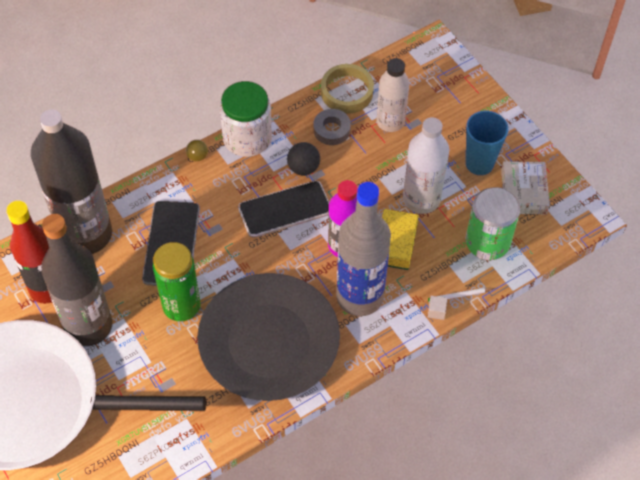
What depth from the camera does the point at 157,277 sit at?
69.77 inches

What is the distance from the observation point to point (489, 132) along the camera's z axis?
2.00 meters

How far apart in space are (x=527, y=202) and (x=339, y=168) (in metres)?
0.32

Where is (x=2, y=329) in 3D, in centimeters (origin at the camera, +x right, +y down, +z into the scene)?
(-48.5, 13.7, 182.6)

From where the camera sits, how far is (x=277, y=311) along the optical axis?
6.182ft

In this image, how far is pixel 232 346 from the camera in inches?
72.91

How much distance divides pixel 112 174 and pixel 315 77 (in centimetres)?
58.0

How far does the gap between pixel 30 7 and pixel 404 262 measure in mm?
1702

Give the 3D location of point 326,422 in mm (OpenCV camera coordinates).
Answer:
(14, 395, 2585)

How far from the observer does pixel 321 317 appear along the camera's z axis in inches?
73.51

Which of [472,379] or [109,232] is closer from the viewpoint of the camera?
[109,232]

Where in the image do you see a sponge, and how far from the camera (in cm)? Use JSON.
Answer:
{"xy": [400, 237], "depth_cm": 192.2}

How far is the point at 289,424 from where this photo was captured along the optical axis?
1.79m

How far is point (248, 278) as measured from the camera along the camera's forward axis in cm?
189.2

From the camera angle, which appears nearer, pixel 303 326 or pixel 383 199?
pixel 303 326

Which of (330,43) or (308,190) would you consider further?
(330,43)

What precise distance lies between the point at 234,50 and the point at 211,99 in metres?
0.17

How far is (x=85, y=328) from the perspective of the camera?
1803 mm
